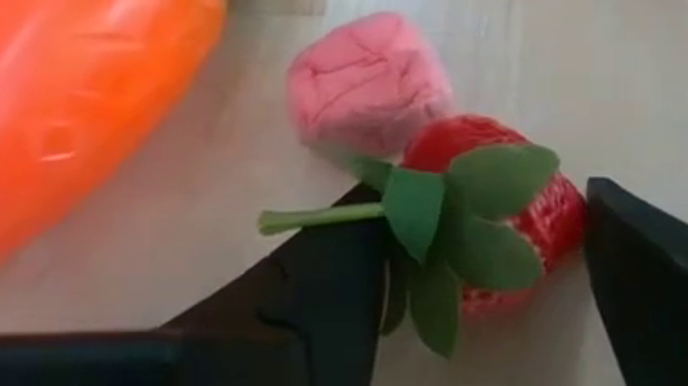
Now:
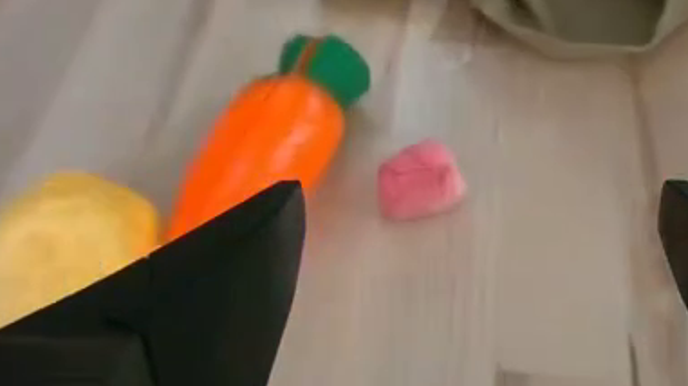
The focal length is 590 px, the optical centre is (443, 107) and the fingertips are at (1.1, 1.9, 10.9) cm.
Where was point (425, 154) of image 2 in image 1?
[373, 36]
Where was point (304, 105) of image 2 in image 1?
out of view
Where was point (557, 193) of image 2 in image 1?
[622, 104]
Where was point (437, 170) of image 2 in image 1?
[396, 62]
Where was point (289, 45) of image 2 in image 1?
out of view
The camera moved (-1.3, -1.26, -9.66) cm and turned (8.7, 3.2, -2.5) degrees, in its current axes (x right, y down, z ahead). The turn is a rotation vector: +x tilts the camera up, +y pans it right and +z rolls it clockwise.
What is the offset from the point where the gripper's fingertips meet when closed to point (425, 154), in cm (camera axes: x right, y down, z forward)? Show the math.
Match in image 1: (373, 36)
Lens distortion: small
Corrected for the turn = (373, 36) rotated by (-8.7, -3.2, 2.5) degrees = (341, 122)
Shift in x = 341 - 425 = -84 px
Pixels from centre = 341 - 443 = -102 px
Depth = (focal length * move right - pixels from centre * move ahead) / shift = (590 * (-1.3) - (-102) * (-9.66)) / (-84) = (-767 - 985.32) / (-84) = -1752.32 / (-84) = 20.9 cm
Right of the camera = (x - centre x) * depth / focal length = (425 - 443) * 20.9 / 590 = -0.6 cm
Down from the camera = (y - centre y) * depth / focal length = (154 - 107) * 20.9 / 590 = 1.7 cm
Offset = (right, down, depth) - fingertips = (-0.6, 1.7, 20.9) - (1.1, 1.9, 10.9) = (-1.7, -0.2, 10.0) cm
Between the fingers? no
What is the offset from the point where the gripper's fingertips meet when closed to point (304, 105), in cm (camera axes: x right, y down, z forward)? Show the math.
Match in image 1: out of view, so can't triangulate
Depth ~ 19.2 cm
Right of the camera = (x - centre x) * depth / focal length = (304 - 443) * 19.2 / 590 = -4.5 cm
Down from the camera = (y - centre y) * depth / focal length = (105 - 107) * 19.2 / 590 = -0.1 cm
Offset = (right, down, depth) - fingertips = (-4.5, -0.1, 19.2) - (1.1, 1.9, 10.9) = (-5.6, -2.0, 8.3) cm
Between the fingers? no
